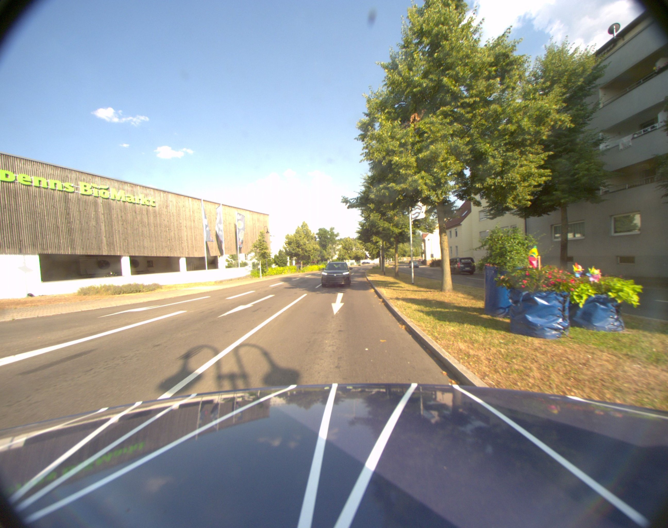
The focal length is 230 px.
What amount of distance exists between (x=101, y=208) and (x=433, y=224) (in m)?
24.5

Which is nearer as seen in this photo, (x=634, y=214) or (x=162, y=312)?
(x=162, y=312)

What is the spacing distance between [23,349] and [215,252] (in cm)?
2193

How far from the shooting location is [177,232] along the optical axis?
22.1 metres

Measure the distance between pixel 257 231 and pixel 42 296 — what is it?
2038 cm

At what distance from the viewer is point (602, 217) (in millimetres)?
15333

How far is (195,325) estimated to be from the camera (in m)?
6.84

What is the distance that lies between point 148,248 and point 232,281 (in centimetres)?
722

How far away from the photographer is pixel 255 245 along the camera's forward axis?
1067 inches

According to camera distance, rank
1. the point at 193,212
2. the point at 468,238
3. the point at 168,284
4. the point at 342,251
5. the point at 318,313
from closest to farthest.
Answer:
the point at 318,313 < the point at 168,284 < the point at 193,212 < the point at 468,238 < the point at 342,251

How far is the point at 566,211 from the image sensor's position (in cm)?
1543

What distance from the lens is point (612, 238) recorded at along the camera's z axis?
14.8 m

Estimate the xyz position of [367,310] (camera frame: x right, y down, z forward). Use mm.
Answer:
(1093, 1500, 8068)

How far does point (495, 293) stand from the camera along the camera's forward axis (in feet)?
15.0

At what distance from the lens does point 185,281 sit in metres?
22.8

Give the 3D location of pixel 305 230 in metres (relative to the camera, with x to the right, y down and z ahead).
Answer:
(-5.20, -6.26, 40.54)

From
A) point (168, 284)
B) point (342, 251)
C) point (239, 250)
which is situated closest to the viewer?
point (168, 284)

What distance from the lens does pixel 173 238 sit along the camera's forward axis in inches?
853

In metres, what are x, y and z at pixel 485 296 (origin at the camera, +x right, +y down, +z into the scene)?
(3.52, 0.70, 5.47)

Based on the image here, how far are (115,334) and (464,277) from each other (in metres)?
22.1

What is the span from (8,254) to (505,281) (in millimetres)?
23703

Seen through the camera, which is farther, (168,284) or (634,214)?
(168,284)

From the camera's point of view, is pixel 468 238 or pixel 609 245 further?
pixel 468 238
